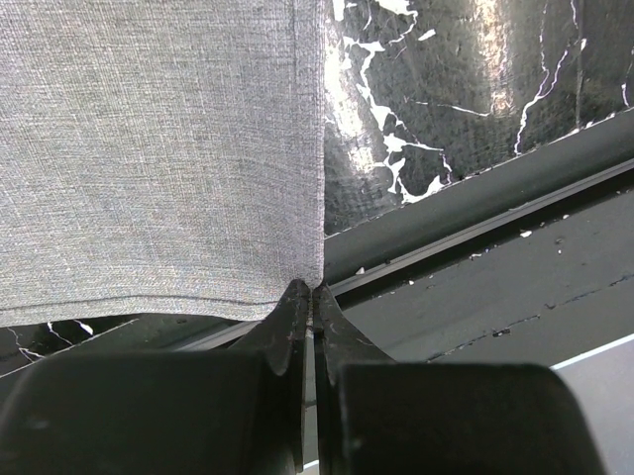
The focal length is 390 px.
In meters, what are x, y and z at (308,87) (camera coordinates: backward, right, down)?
(-0.133, -0.003, -0.053)

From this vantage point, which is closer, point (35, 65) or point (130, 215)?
point (35, 65)

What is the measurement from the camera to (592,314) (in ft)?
0.778

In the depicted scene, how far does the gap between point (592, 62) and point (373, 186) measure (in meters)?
0.100

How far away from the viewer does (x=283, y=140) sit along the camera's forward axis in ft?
0.468

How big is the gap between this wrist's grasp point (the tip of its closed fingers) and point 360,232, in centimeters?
4.2

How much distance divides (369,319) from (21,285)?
0.161 metres

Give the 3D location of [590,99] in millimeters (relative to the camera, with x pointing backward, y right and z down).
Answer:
(-162, 116, -60)

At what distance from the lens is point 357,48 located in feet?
0.442

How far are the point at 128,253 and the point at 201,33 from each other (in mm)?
92

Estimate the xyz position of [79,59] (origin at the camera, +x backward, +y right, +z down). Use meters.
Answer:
(-0.125, -0.078, -0.059)

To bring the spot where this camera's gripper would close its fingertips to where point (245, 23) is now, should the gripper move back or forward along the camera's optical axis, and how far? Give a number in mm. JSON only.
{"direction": "back", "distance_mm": 26}

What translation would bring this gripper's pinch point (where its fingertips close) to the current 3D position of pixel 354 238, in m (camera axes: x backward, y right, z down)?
(-0.030, 0.018, -0.020)

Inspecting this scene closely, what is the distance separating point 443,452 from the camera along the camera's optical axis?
3.6 cm

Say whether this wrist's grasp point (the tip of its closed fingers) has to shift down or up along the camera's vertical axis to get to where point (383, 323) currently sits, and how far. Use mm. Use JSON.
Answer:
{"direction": "down", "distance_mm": 25}

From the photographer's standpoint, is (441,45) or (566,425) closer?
(566,425)

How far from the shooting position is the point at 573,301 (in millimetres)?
227

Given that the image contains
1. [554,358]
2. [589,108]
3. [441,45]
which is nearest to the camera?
[441,45]

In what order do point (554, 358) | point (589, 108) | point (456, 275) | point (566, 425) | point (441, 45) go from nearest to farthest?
point (566, 425) < point (441, 45) < point (589, 108) < point (456, 275) < point (554, 358)

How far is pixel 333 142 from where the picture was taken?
5.96 inches

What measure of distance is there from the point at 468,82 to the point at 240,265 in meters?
0.119

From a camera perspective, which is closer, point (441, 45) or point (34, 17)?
point (34, 17)

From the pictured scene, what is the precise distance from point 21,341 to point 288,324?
14.7 cm

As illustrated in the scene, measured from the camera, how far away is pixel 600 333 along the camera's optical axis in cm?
25.0

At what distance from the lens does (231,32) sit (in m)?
0.124

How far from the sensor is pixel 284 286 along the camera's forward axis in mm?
175
